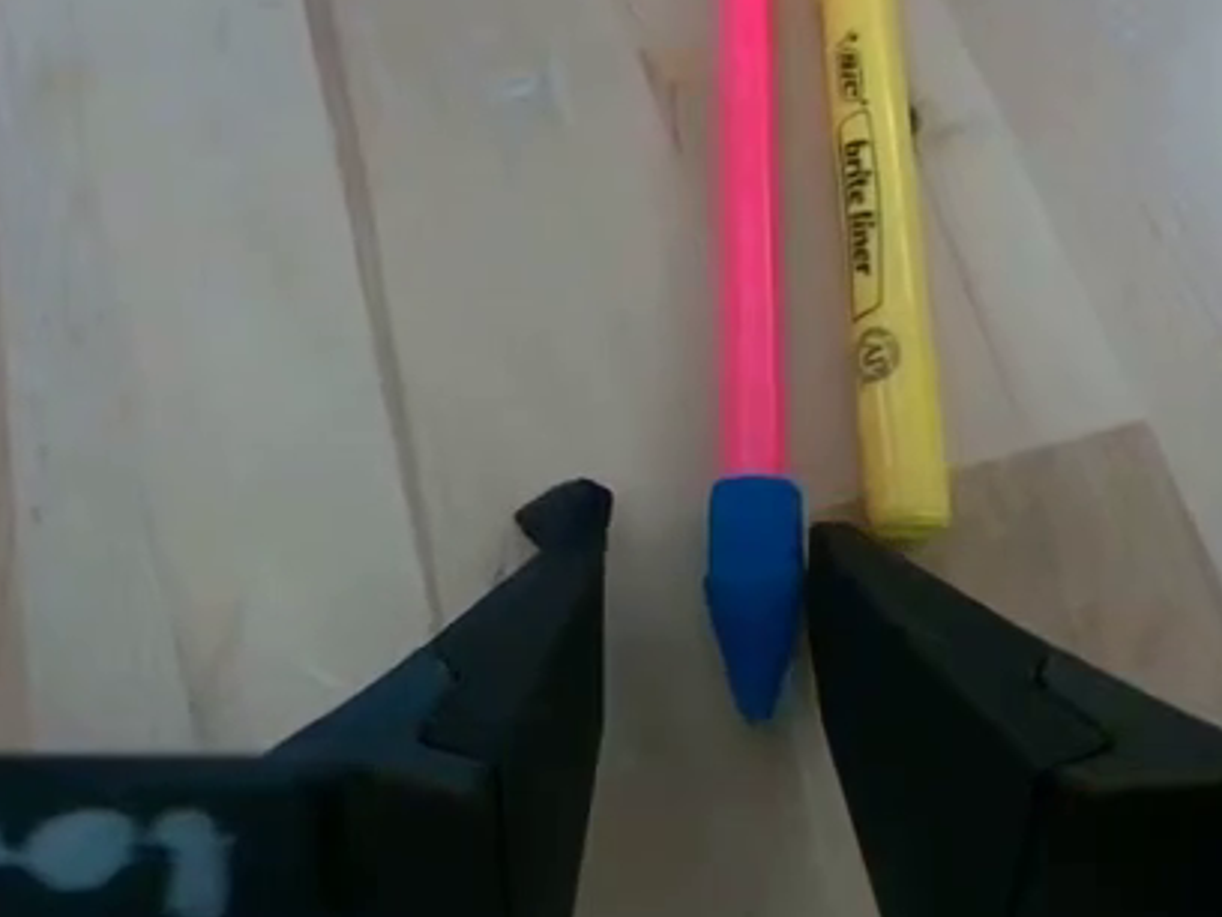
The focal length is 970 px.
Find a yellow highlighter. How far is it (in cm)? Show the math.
Location: (864, 187)
Endpoints: (839, 204), (920, 196)
Size in pixels = √((920 − 839)² + (204 − 196)²) = 81 px
Actual size ≈ 1.0 cm
Distance = focal length × actual size / size in pixels = 970 × 1.0 / 81 = 12.0 cm
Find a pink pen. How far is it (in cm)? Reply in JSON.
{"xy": [744, 187], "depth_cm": 12.4}
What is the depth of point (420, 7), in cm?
13.8
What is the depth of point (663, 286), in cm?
12.4
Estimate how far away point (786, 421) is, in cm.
11.8
